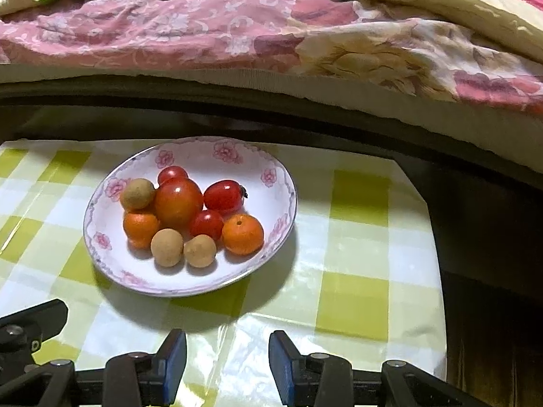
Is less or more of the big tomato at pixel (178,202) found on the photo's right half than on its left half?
less

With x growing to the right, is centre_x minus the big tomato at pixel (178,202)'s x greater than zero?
yes

